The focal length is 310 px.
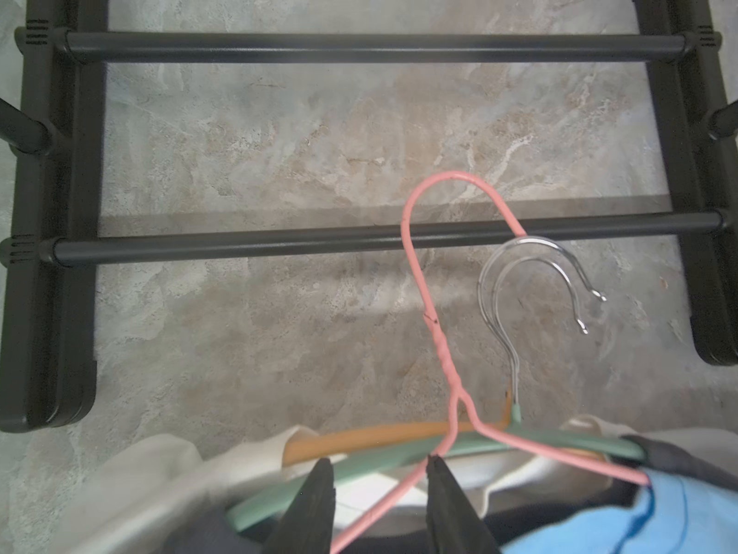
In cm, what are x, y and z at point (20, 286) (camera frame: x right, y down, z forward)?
(-23.2, 0.6, 21.9)

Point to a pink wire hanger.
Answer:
(437, 335)

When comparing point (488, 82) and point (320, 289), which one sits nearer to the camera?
point (320, 289)

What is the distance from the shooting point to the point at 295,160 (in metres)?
0.28

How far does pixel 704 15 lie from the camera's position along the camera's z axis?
0.27m

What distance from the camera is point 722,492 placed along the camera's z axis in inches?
4.58

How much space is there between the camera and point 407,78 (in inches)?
11.48

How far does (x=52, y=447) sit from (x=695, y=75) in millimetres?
597

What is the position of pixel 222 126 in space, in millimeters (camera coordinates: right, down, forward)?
(-126, -121, 279)

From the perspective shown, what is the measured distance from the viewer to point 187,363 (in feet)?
0.82

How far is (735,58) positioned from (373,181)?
39.3 centimetres

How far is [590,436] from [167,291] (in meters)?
0.29

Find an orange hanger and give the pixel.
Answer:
(384, 436)

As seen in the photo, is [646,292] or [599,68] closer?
[646,292]

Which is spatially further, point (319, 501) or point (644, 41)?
point (644, 41)

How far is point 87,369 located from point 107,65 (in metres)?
0.24

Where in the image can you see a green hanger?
[553, 439]

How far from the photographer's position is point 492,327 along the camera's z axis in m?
0.26

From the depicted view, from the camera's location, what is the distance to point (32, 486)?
0.23 meters

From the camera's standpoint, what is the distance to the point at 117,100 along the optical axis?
281 millimetres
